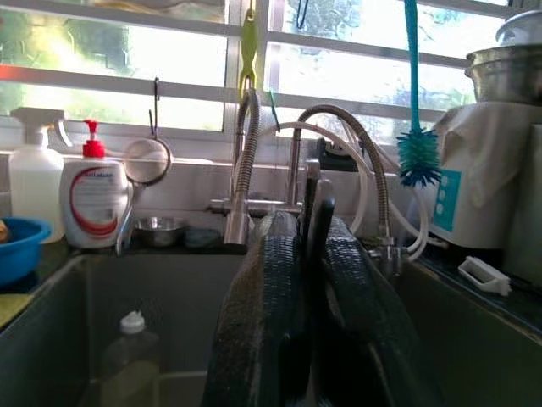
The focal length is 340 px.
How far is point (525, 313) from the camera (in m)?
0.401
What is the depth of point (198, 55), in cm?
61.5
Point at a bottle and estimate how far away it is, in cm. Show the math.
Position in the image: (130, 362)
Endpoints: (102, 359), (158, 359)
Apparent span = 158 - 102 = 56 px
Physical span ~ 7.2 cm
Distance = focal length * physical span / apparent span = 340 * 7.2 / 56 = 43.7 cm
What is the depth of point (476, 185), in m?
0.517
